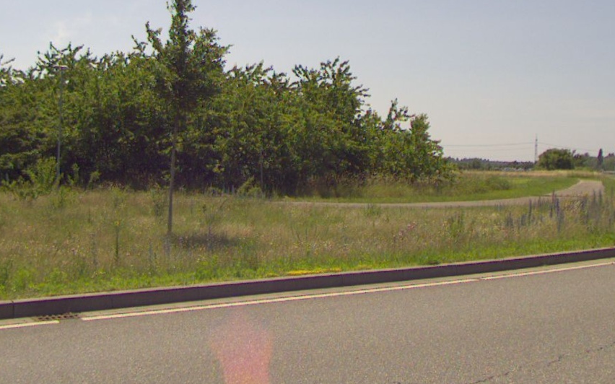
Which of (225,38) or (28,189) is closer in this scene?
(225,38)

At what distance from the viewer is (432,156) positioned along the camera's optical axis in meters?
36.3

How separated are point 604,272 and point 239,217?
9565 millimetres

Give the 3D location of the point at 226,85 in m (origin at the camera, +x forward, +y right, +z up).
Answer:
(36.88, -4.30, 5.39)

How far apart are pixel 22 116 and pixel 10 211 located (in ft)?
67.2

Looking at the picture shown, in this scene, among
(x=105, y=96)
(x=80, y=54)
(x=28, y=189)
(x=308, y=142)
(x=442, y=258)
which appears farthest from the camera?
(x=80, y=54)

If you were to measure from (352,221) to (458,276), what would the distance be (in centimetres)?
889

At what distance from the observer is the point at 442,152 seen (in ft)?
119

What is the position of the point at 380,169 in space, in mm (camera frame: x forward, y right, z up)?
(39997, 3958, 1241)

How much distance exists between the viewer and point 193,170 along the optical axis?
115 ft

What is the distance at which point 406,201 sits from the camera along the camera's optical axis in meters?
26.7

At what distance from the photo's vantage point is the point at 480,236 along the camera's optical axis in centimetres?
1323

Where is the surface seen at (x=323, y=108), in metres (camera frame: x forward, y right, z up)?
(33.73, 0.69, 3.81)

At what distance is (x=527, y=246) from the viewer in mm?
11688

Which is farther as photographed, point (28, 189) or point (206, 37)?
point (28, 189)

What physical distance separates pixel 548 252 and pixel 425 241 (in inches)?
78.5

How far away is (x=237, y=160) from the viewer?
108 ft

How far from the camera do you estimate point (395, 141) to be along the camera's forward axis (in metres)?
38.3

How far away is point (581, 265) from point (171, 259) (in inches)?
231

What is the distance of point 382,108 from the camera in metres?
41.2

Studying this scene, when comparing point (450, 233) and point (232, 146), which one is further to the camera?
point (232, 146)

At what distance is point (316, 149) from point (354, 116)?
4.24 meters

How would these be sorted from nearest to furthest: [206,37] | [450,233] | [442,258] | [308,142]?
[442,258] → [450,233] → [206,37] → [308,142]
